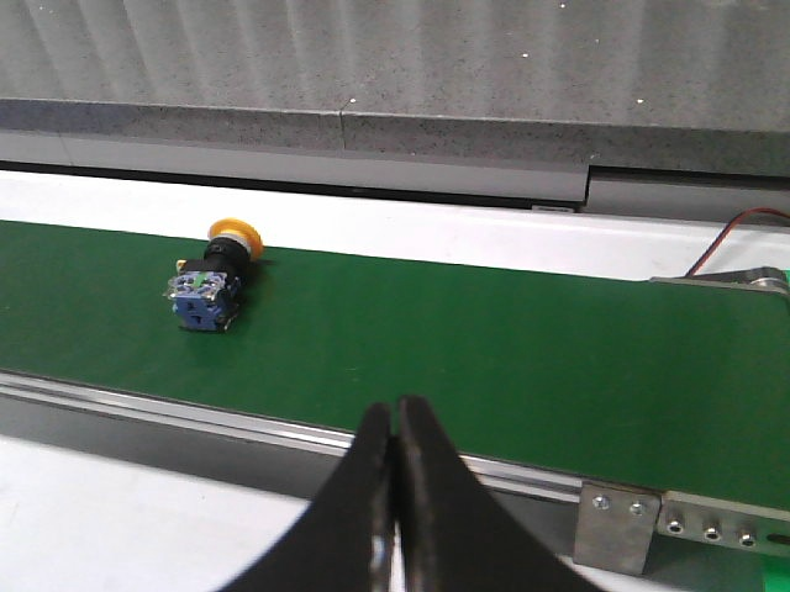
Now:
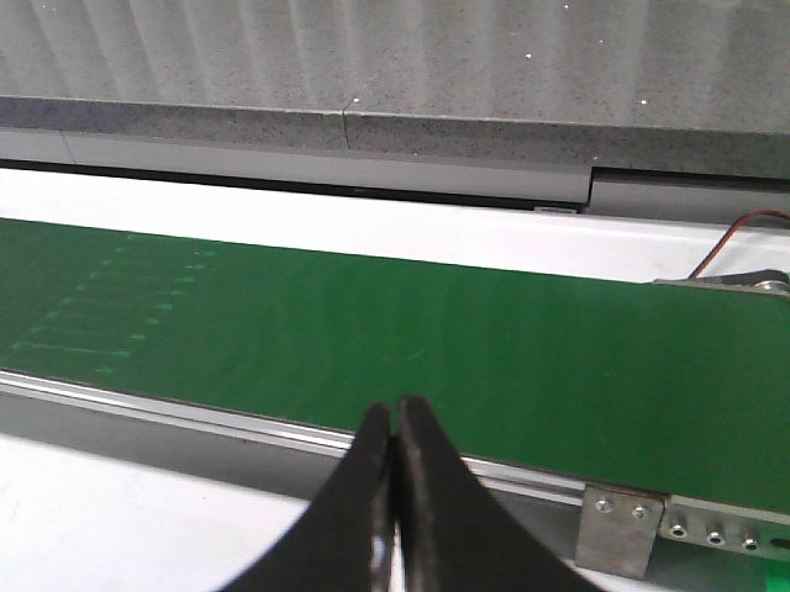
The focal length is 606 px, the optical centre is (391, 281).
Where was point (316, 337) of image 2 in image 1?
[314, 336]
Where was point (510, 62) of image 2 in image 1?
[506, 61]
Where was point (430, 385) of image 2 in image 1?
[428, 384]
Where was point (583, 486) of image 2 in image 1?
[580, 483]
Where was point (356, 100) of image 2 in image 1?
[352, 100]
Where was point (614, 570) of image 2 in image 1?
[612, 567]
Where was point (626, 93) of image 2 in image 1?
[622, 91]
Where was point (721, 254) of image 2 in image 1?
[718, 252]
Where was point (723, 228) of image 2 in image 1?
[720, 226]
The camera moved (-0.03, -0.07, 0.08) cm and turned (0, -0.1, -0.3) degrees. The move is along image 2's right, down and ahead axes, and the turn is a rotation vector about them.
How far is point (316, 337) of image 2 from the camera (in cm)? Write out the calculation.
In image 1: (314, 336)
Lens distortion: small
With the camera's turn undone = (314, 336) rotated by (0, 0.1, 0.3) degrees = (315, 336)
Disparity in x = 315 - 316 = -1 px, too small to triangulate
Depth by eye ≈ 36.8 cm
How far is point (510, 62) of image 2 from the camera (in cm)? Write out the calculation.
In image 1: (506, 61)
Lens distortion: small
With the camera's turn undone = (506, 61) rotated by (0, 0.1, 0.3) degrees = (508, 62)
Disparity in x = 508 - 510 = -2 px, too small to triangulate
Depth by eye ≈ 62.8 cm
